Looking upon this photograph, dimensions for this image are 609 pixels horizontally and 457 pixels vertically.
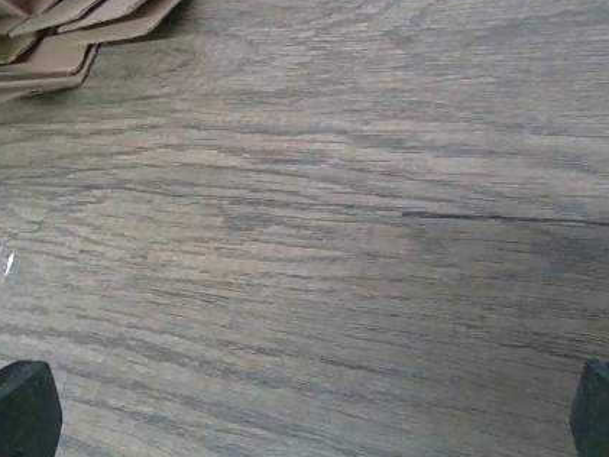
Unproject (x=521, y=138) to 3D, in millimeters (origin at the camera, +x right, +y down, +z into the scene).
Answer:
(73, -30, 187)

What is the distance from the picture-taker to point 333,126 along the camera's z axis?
221mm

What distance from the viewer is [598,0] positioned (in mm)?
195

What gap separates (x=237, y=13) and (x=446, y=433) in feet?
0.685

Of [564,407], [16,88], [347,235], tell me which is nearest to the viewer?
[564,407]

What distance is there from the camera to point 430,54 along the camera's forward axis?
21.5 centimetres

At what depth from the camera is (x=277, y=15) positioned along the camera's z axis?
0.849 feet

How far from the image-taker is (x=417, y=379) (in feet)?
0.566

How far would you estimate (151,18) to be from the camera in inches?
10.42

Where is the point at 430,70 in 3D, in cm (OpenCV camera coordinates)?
(4.8, -6.1, 21.2)

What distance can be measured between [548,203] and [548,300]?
31 millimetres

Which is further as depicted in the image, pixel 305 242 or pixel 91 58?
pixel 91 58

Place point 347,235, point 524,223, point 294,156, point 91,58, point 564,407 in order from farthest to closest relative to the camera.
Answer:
point 91,58 > point 294,156 > point 347,235 > point 524,223 > point 564,407

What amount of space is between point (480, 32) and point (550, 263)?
0.094m

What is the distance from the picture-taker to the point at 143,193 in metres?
0.249

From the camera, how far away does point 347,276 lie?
0.194 meters

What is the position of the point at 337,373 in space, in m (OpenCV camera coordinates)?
(0.011, 0.046, 0.183)

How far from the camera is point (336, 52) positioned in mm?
235

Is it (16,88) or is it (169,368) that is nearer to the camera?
(169,368)

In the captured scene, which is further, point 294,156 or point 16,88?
point 16,88

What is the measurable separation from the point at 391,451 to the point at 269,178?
4.28 inches

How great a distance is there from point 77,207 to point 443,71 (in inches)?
6.86

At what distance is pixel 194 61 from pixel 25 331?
0.144 m
